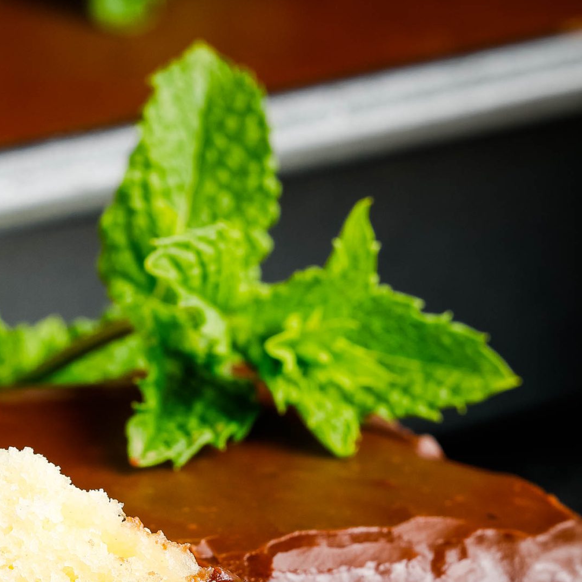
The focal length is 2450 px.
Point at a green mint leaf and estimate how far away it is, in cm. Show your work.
Location: (362, 345)
Endpoints: (252, 312), (514, 384)
Span in pixels = sqrt((514 - 252)^2 + (384 - 312)^2) = 272 px
True span ≈ 3.2 cm
Depth = focal length * true span / span in pixels = 2450 * 3.2 / 272 = 28.8 cm
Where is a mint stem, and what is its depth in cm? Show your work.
Location: (80, 349)
Endpoints: (22, 381), (131, 323)
Span in pixels = sqrt((131 - 22)^2 + (381 - 323)^2) = 123 px
True span ≈ 1.5 cm
Depth = focal length * true span / span in pixels = 2450 * 1.5 / 123 = 29.9 cm
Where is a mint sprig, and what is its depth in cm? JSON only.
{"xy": [180, 300], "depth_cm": 27.6}
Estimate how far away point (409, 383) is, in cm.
28.3
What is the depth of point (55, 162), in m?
0.381
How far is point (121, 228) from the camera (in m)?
0.287
